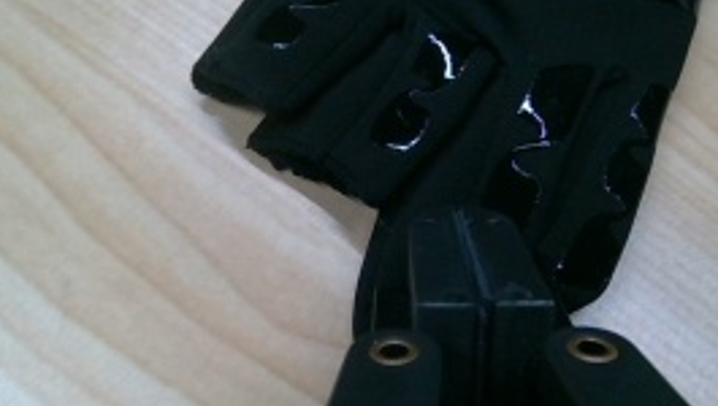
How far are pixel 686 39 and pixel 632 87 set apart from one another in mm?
33

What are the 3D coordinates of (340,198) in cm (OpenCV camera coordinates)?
(-0.4, -0.1, 11.8)

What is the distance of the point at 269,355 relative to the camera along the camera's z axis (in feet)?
0.372

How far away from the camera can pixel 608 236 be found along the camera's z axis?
10.3 cm

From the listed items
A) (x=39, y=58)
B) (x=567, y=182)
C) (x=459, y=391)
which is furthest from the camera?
(x=39, y=58)

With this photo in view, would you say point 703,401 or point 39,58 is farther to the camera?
point 39,58

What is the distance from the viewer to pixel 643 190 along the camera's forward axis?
12.6 cm

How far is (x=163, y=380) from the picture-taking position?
112 mm

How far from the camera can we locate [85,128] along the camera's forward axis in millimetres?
134

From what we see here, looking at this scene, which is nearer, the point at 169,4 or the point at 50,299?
the point at 50,299

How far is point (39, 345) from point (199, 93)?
62 millimetres

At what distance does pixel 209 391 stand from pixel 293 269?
0.028 metres

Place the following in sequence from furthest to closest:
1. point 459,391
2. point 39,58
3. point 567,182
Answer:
point 39,58 → point 567,182 → point 459,391

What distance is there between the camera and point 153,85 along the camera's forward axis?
13.9cm

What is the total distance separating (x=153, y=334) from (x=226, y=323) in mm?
14

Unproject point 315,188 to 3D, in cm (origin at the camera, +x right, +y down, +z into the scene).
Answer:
(-0.9, -0.3, 12.6)

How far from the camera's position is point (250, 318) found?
0.116m

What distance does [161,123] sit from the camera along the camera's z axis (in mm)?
134

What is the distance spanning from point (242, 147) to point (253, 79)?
0.015 metres

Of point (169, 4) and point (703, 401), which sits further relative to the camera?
point (169, 4)

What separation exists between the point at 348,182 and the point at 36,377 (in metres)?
0.068

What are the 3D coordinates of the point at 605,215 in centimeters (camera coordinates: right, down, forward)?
(4.5, 0.2, 10.4)

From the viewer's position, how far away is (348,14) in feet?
0.419
